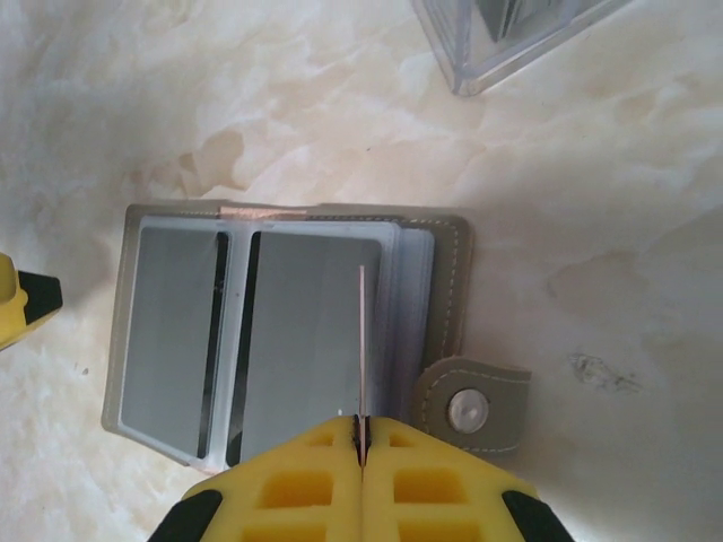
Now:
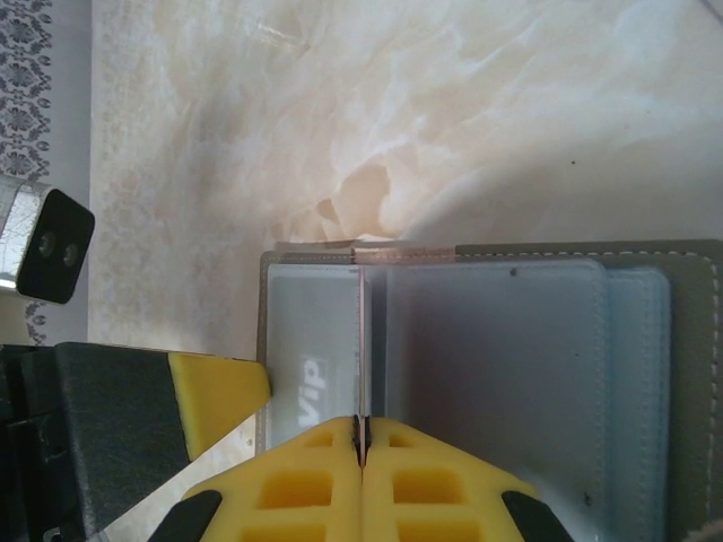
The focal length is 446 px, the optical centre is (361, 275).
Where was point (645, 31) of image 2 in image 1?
[414, 74]
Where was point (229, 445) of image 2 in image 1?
[60, 378]
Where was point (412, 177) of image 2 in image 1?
[262, 144]
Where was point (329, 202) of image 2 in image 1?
[190, 156]
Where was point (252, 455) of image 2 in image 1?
[86, 383]
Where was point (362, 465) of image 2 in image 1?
on the gripper
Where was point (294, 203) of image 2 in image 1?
[156, 153]
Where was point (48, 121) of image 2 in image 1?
out of view
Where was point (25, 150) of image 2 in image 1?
out of view
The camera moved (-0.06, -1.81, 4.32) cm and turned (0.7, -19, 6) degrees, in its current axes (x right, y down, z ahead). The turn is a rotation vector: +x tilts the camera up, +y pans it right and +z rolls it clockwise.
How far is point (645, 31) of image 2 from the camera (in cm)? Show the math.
In image 1: (414, 74)
Lens distortion: small
With the camera's turn undone = (414, 74) rotated by (-0.7, 19, -6) degrees = (551, 49)
Shift in x = 551 - 645 = -94 px
Pixels from centre = 551 - 361 = 190 px
Depth = (focal length × move right - pixels from centre × move ahead) / shift = (446 × (-0.06) - 190 × 4.32) / (-94) = (-26.76 - 820.8) / (-94) = -847.56 / (-94) = 9.0 cm
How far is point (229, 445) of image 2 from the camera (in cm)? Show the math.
In image 1: (60, 378)
Lens distortion: small
With the camera's turn undone = (60, 378) rotated by (-0.7, 19, -6) degrees = (251, 389)
Shift in y = 389 - 445 = -56 px
Pixels from centre = 389 - 275 = 114 px
Depth = (focal length × move down - pixels from centre × move ahead) / shift = (446 × (-1.81) - 114 × 4.32) / (-56) = (-807.26 - 492.48) / (-56) = -1299.74 / (-56) = 23.2 cm
